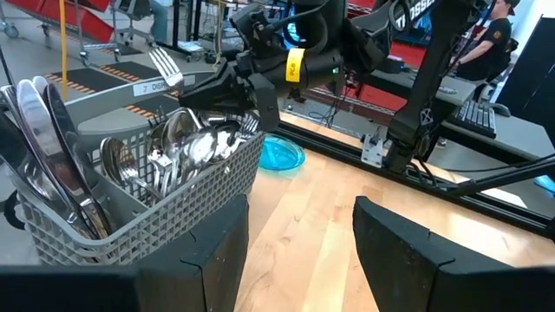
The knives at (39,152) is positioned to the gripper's left.
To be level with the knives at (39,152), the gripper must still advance 4.0in.
